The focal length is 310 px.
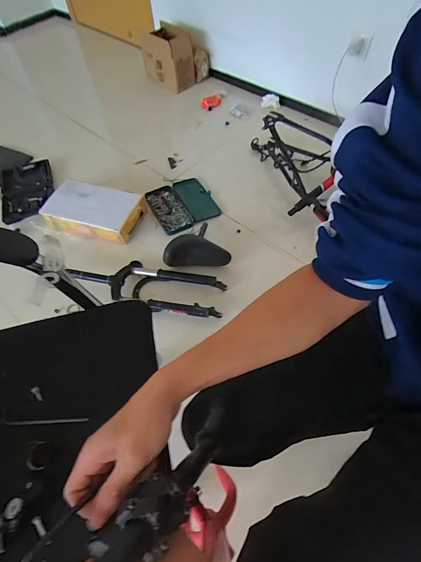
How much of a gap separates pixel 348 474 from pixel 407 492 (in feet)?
0.276

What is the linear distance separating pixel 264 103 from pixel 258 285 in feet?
3.522

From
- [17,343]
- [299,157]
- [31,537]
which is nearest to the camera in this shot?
[31,537]

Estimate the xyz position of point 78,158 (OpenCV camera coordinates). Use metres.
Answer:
(-0.671, -0.623, 1.599)

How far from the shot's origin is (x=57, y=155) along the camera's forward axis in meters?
1.643

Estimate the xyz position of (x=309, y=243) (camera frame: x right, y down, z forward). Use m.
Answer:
(0.372, -0.139, 1.182)

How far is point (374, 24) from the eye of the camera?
1180mm

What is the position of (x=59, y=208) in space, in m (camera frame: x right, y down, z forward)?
(-0.555, -0.266, 1.157)

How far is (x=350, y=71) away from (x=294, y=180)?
1.788 ft

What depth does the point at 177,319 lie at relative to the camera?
98.5 cm

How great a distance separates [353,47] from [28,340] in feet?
4.901

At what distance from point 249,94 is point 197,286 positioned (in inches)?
42.93

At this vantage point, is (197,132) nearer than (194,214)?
No

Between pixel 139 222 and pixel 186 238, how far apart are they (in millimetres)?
264

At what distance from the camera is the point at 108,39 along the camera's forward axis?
6.747 ft

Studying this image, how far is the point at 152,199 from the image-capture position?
1.281m

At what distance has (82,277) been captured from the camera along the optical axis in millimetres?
1037

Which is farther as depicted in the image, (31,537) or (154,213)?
(154,213)

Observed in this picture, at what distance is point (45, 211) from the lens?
115.7cm

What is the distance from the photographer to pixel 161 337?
0.961 metres

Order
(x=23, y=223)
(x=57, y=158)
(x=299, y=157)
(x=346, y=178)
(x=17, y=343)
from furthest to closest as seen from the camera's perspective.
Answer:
(x=57, y=158)
(x=299, y=157)
(x=23, y=223)
(x=17, y=343)
(x=346, y=178)

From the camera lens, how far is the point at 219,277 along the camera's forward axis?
1056mm

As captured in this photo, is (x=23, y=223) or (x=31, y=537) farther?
(x=23, y=223)
